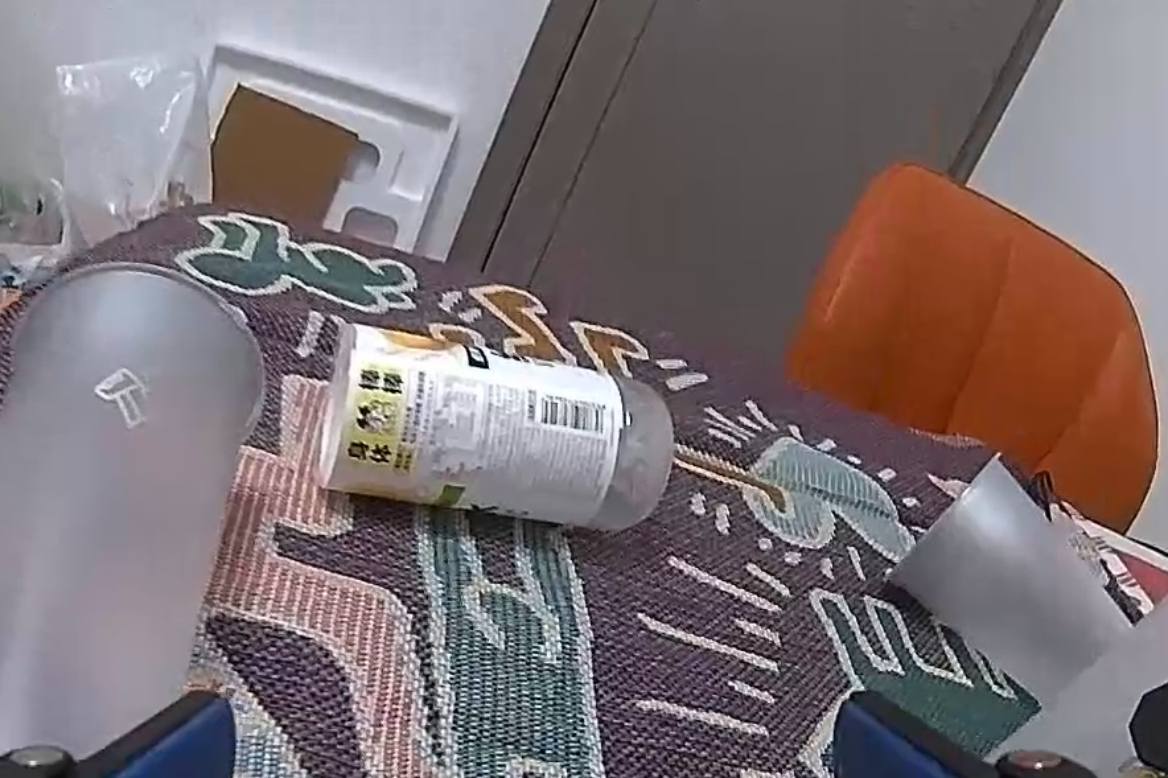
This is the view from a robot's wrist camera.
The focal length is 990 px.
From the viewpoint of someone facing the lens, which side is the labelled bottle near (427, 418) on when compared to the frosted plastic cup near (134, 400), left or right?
Left
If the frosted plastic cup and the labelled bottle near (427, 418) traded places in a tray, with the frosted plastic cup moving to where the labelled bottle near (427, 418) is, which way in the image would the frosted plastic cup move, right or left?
Right
